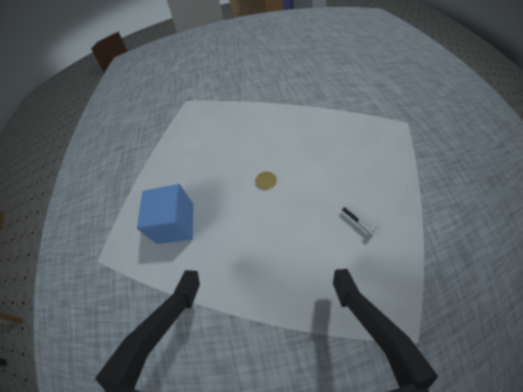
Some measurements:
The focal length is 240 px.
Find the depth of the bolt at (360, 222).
20.3cm
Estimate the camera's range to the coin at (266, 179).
24.6cm
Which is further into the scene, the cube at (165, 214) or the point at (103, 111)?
The point at (103, 111)
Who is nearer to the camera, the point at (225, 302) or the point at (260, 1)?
The point at (225, 302)
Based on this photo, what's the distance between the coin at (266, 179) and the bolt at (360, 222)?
10.2cm
